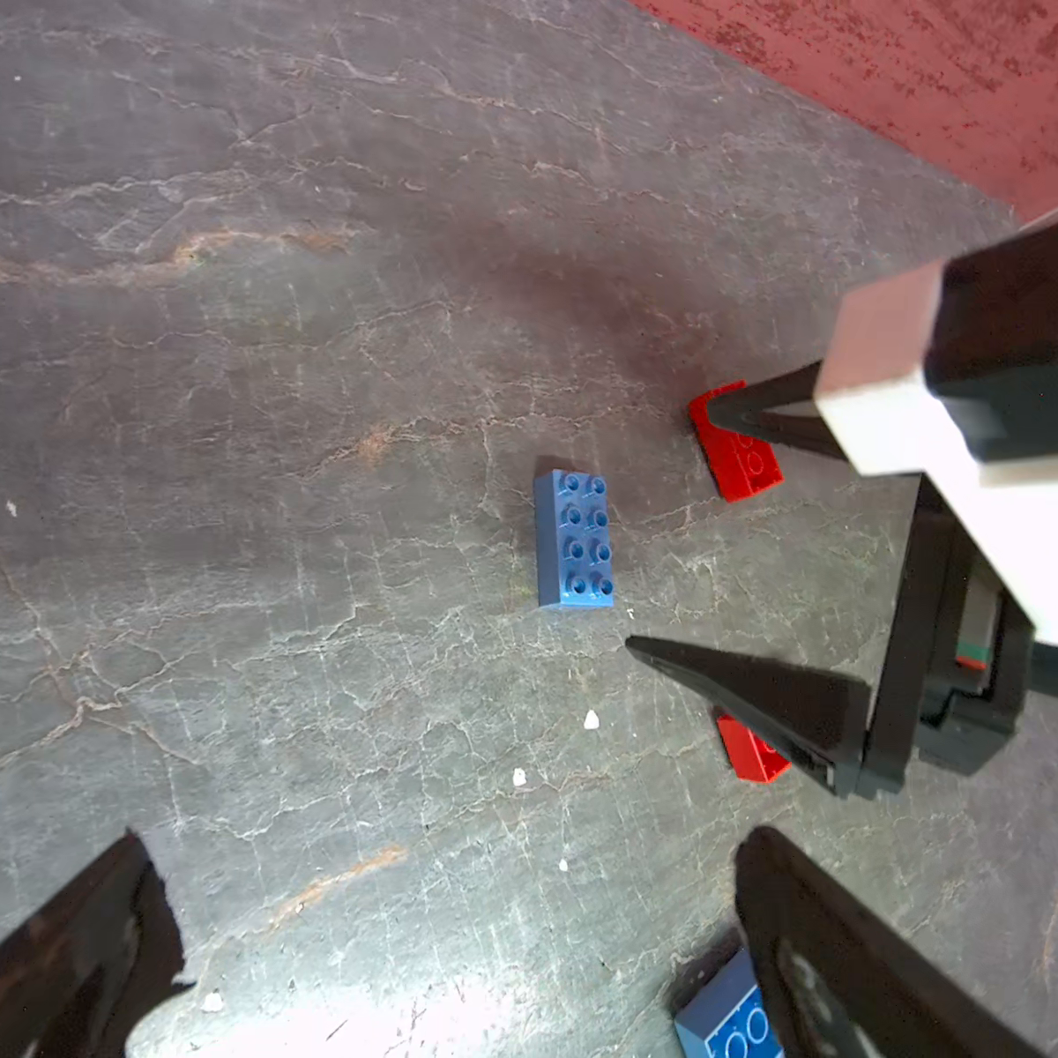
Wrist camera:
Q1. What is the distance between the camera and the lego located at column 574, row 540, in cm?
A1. 29.1 cm.

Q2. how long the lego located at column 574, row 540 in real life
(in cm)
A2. 6.4 cm.

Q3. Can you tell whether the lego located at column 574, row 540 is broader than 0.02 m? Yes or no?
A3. Yes.

